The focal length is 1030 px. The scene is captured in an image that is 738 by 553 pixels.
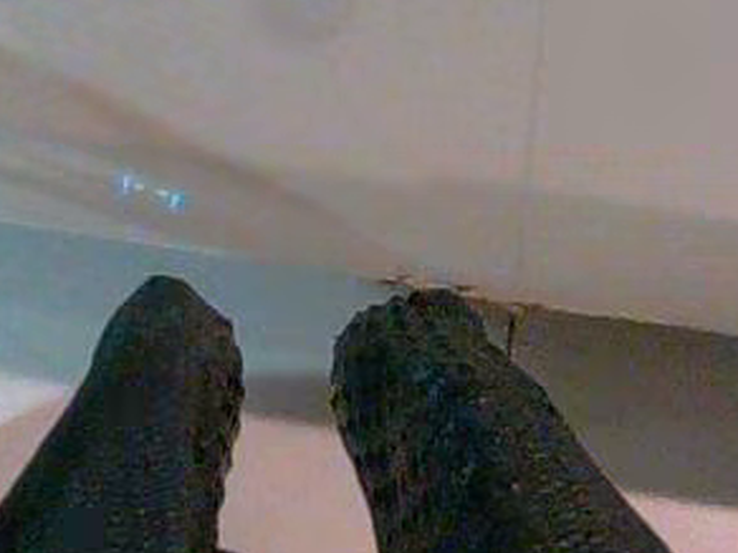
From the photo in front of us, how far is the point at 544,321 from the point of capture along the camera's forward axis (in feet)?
2.230

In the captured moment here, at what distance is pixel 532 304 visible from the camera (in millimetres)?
666

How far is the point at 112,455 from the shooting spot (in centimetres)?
6.9

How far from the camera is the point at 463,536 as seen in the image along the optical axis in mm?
74

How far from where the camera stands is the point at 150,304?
0.304 ft

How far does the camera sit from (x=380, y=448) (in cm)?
9.4

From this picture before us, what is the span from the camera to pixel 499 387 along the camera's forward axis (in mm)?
81
